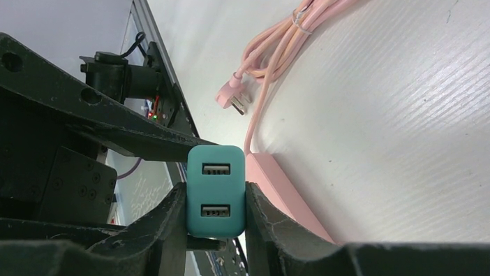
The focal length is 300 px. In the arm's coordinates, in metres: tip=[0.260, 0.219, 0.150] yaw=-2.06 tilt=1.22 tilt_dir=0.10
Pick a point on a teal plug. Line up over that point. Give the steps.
Teal plug: pixel (215, 214)
Going straight down, the gripper lands at: (375, 176)
Offset right in the picture ≈ 0.019 m, after correcting for the viewing angle (in raw pixels, the point is left of the landing spot)
Offset up in the picture ≈ -0.009 m
Picture right, in the arm's axes = (cos(yaw), sin(yaw)) = (cos(-2.06), sin(-2.06)) = (-0.470, -0.883)
Picture up, in the arm's axes = (-sin(yaw), cos(yaw)) = (0.883, -0.470)
Move = offset right × picture right + offset up × picture up = 0.019 × (-0.470, -0.883) + (-0.009) × (0.883, -0.470) = (-0.017, -0.013) m
Goal = tip + move = (0.260, 0.219) + (-0.017, -0.013) = (0.243, 0.206) m
Distance to move = √((-0.017)² + (-0.013)²) = 0.021 m
Lined up already (within 0.02 m)? 0.021 ≥ 0.02, so no
